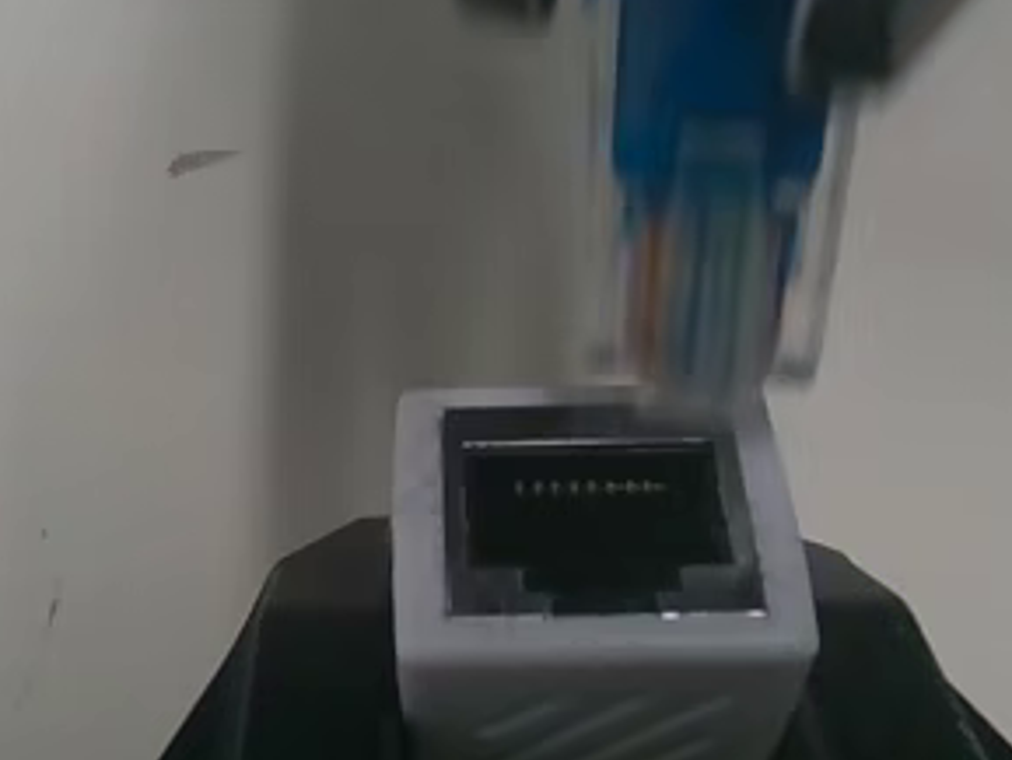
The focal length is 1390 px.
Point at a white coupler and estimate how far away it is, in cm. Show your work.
Position in the image: (600, 642)
Opposite edges: (397, 663), (810, 663)
Size in the image = 810 - 397 = 413 px
Real size ~ 2.0 cm
Distance from the camera = focal length * real size / size in the image = 1390 * 2.0 / 413 = 6.7 cm
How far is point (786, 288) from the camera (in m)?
0.072
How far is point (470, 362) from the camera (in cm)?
12.1
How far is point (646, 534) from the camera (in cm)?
7.2
